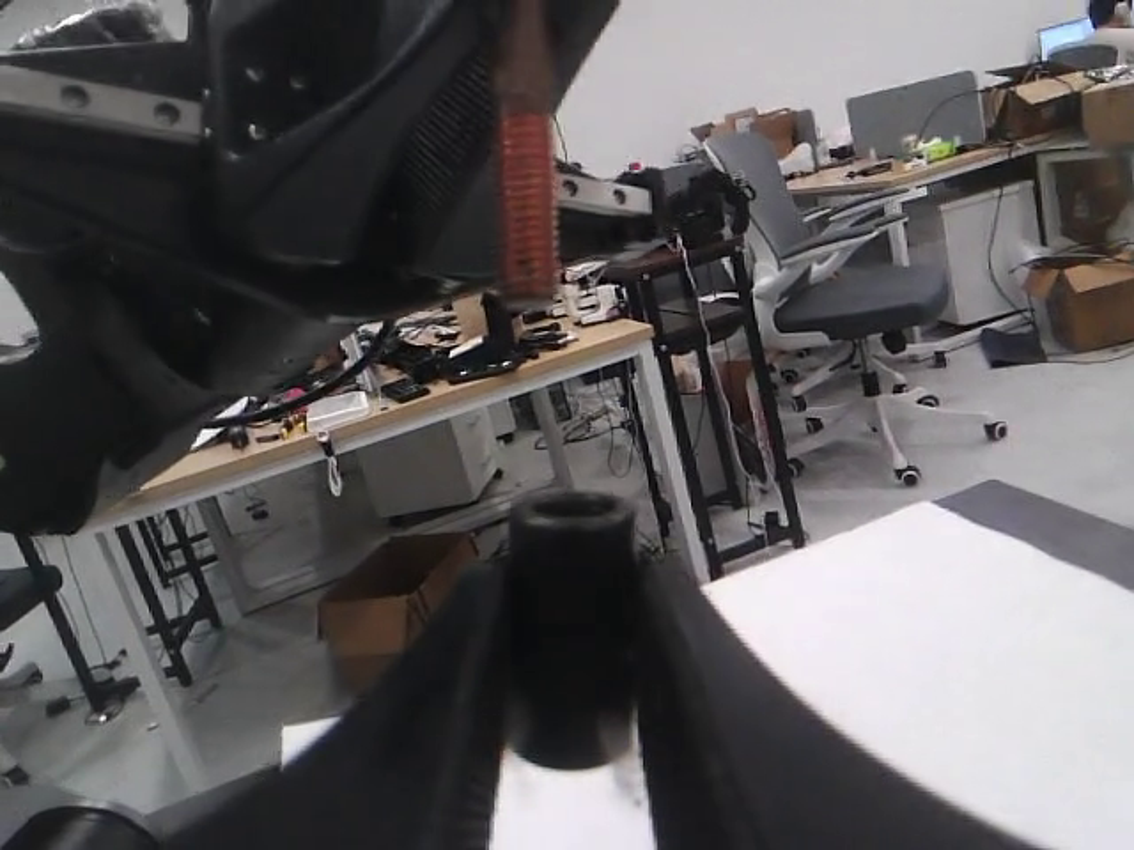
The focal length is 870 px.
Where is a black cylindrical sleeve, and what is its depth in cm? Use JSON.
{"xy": [571, 611], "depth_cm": 10.9}
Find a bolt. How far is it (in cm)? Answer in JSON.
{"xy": [527, 197], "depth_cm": 13.6}
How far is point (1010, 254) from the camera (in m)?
3.45
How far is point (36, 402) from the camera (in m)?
0.25
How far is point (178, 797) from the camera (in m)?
1.91
